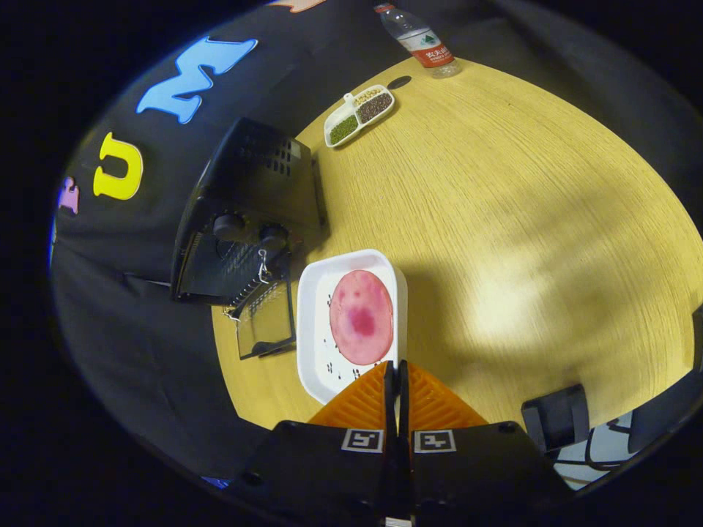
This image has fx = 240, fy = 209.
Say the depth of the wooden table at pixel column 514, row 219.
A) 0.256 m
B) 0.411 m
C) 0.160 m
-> C
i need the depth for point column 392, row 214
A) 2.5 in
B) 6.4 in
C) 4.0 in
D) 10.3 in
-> D
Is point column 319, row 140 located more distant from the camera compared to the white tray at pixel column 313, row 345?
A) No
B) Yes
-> B
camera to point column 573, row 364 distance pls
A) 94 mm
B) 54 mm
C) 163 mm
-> A
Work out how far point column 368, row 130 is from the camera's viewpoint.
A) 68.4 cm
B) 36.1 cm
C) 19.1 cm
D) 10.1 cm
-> B
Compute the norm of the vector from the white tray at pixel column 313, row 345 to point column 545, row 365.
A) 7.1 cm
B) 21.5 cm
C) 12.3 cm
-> B
